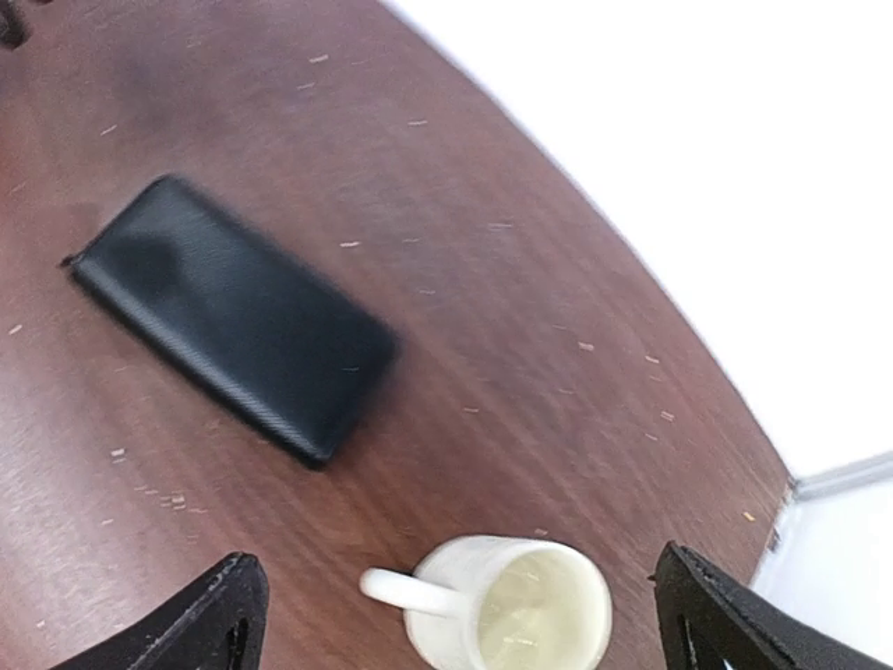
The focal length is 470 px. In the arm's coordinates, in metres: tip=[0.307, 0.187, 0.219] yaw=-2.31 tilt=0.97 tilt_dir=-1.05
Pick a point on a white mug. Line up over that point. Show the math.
White mug: at (516, 607)
Where the gripper would land: (325, 568)
Gap right in the picture ≈ 0.118 m
Gap up in the picture ≈ -0.026 m
Picture right, in the arm's axes = (cos(yaw), sin(yaw)) = (cos(-2.31), sin(-2.31)) = (-0.674, -0.739)
Picture up, in the arm's axes = (-sin(yaw), cos(yaw)) = (0.739, -0.674)
Move = gap right · picture right + gap up · picture up = 0.118 · (-0.674, -0.739) + (-0.026) · (0.739, -0.674) = (-0.099, -0.070) m
New position = tip + move = (0.307, 0.187) + (-0.099, -0.070) = (0.208, 0.117) m
Distance to move = √((-0.099)² + (-0.070)²) = 0.121 m
Lined up before moving (within 0.02 m)? 0.121 ≥ 0.02, so no
